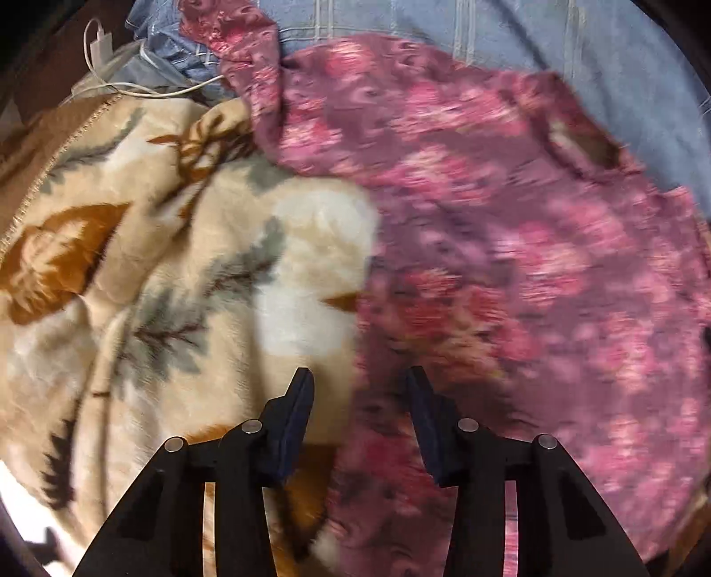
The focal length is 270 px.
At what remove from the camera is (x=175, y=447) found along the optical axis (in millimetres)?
61

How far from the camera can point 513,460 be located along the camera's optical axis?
59 millimetres

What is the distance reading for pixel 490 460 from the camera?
0.188 ft

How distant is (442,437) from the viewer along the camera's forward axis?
7.2 centimetres

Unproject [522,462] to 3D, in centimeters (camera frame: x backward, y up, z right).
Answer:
(-5.8, -4.7, 4.8)

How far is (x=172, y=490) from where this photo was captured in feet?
0.15

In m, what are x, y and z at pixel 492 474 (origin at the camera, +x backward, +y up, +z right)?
(-0.054, -0.045, 0.035)

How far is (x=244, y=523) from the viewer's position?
0.04m

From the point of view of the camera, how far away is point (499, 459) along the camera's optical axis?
0.06 m

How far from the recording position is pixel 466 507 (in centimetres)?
4.7

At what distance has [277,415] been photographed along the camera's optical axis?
8.2 centimetres
